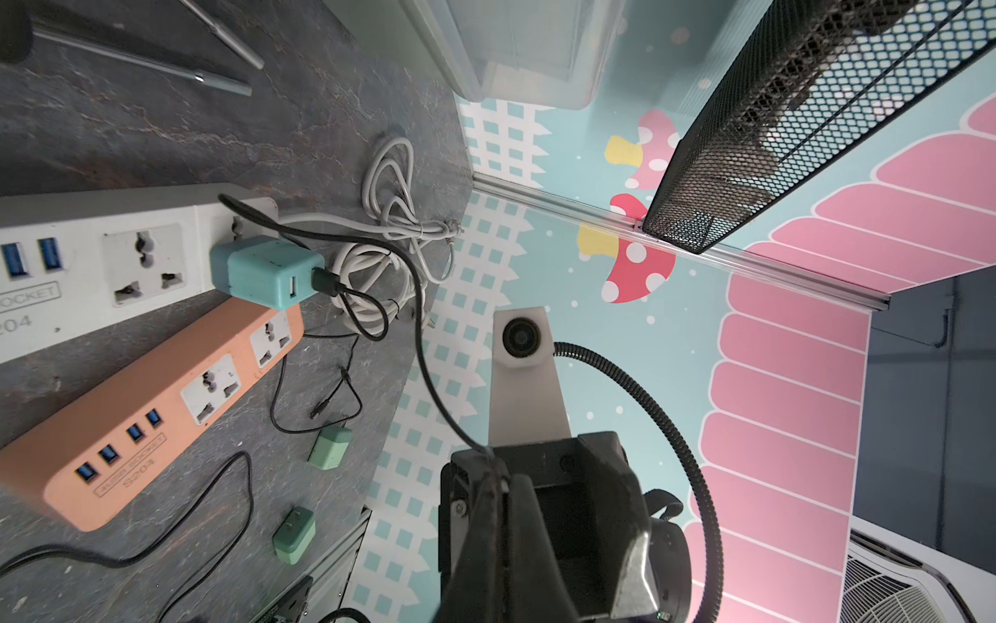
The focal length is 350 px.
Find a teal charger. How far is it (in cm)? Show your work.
Pixel: (261, 269)
Endpoints: (253, 302), (274, 238)
Apparent span = √((274 − 253)² + (302 − 238)²) = 67 px
Actual span ≈ 4.1 cm
Depth = focal length × actual span ÷ apparent span = 350 × 4.1 ÷ 67 = 21.4 cm
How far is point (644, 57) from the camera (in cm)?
44.5
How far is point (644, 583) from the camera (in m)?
0.116
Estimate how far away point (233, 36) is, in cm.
19.5
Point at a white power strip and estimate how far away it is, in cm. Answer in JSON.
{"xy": [105, 254], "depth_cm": 15.2}
